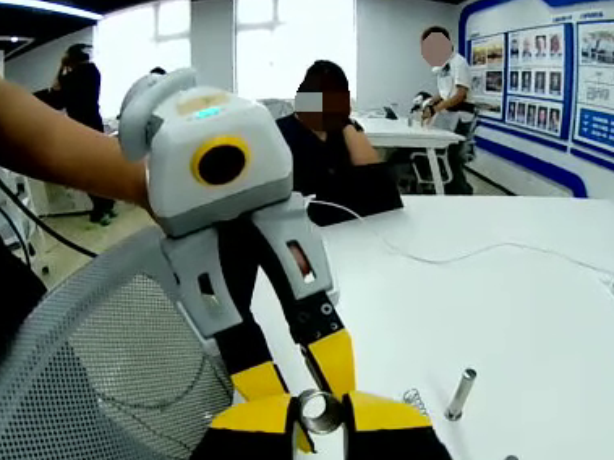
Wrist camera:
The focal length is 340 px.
Operator: What's the depth to the point at column 515, row 85? Answer in meters.
Robot: 2.88
Operator: how far apart the point at column 503, row 18 and the point at column 431, row 144
Answer in meters.
Robot: 2.37
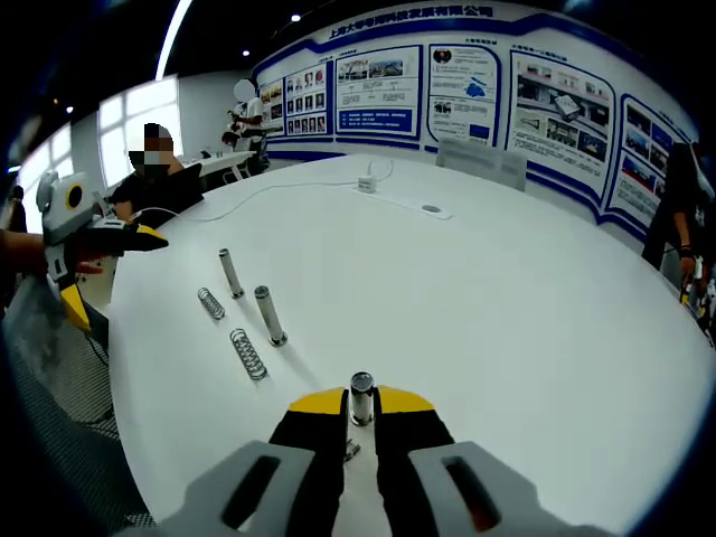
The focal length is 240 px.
Operator: What's the depth to the point at column 318, row 79? Answer in meters.
Robot: 2.25
Operator: how far apart the point at column 318, row 79 and the point at column 470, row 264
Answer in meters.
Robot: 3.31
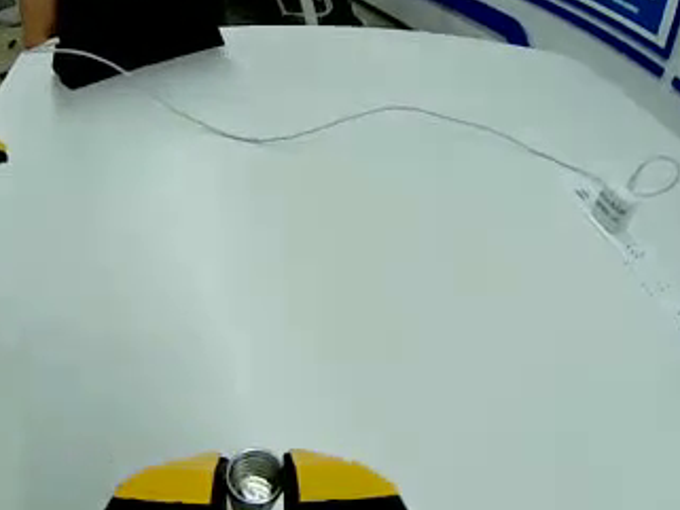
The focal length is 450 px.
Operator: What's the depth to the point at column 515, row 415? Answer in meters.
Robot: 0.23
Operator: how far apart the point at column 431, row 242 and the point at column 437, row 312
Answer in meters.
Robot: 0.06
